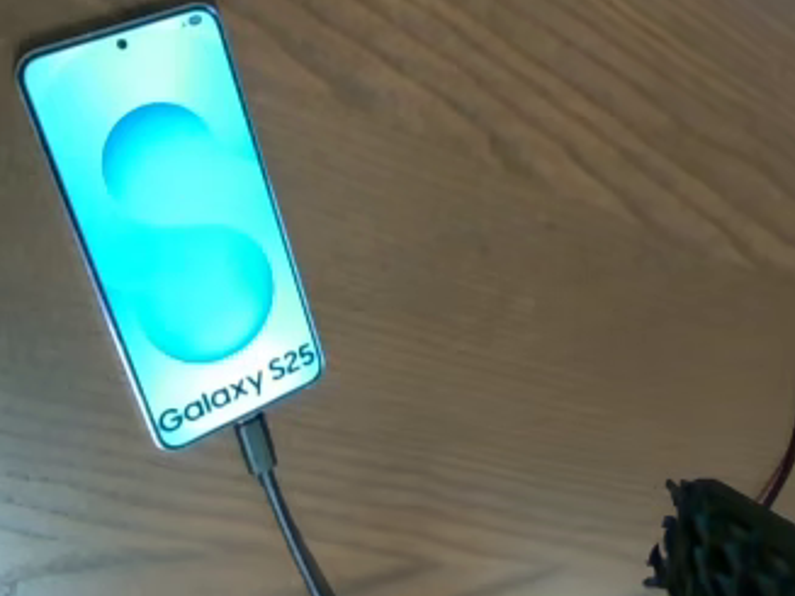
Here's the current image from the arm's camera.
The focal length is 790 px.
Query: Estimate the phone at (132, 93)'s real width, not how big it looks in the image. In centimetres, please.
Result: around 6.8 cm
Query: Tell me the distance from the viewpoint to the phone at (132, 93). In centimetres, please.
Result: around 25.6 cm
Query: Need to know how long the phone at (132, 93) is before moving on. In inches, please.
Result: around 5.6 in
